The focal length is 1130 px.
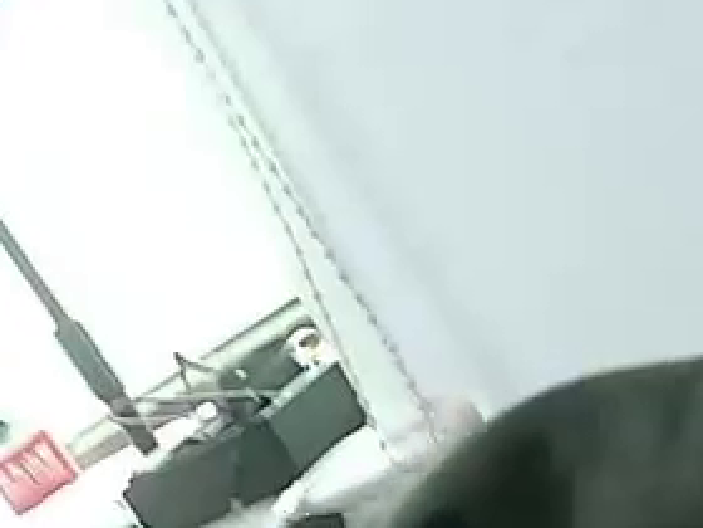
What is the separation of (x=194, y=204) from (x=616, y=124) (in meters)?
0.310

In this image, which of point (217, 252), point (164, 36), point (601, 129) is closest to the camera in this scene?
point (601, 129)

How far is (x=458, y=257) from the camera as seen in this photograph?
1.742 feet

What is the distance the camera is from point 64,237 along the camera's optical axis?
0.752 m

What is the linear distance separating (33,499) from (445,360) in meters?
0.354

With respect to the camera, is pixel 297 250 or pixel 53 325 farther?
pixel 53 325

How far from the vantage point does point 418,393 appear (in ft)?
1.835

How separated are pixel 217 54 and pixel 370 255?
4.60 inches

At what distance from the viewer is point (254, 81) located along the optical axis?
54.1 centimetres

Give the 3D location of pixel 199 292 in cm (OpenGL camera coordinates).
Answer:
(-9.6, -1.9, -72.6)

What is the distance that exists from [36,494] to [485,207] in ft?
1.349

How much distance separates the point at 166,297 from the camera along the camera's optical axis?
0.738 m

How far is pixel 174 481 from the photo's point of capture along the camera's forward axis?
659 millimetres

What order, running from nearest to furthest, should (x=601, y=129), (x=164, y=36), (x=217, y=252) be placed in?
(x=601, y=129)
(x=164, y=36)
(x=217, y=252)

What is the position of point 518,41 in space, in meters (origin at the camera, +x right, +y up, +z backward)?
(0.070, 0.093, -0.482)

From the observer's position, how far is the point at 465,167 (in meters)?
0.513

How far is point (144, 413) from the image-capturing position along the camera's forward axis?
0.716 m

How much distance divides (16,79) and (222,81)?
238 millimetres

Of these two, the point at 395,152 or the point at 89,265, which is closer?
the point at 395,152

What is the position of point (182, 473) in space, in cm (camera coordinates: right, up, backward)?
(-9.8, -12.1, -65.4)

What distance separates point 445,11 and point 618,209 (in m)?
0.113

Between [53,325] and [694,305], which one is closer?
[694,305]

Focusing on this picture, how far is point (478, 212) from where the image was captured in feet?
1.701
